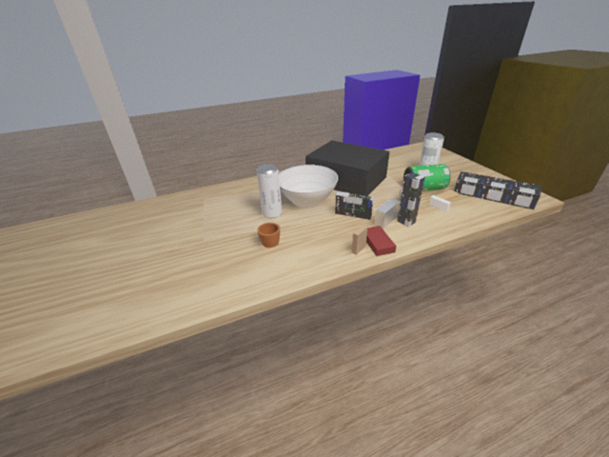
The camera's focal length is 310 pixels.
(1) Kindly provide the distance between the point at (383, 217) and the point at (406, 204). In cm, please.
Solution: approximately 6.4 cm
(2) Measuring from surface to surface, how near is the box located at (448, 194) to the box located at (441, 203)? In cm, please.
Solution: approximately 1.8 cm
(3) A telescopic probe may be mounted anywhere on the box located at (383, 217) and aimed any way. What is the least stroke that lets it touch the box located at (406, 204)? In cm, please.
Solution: approximately 1.0 cm
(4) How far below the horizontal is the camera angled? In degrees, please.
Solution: approximately 35°
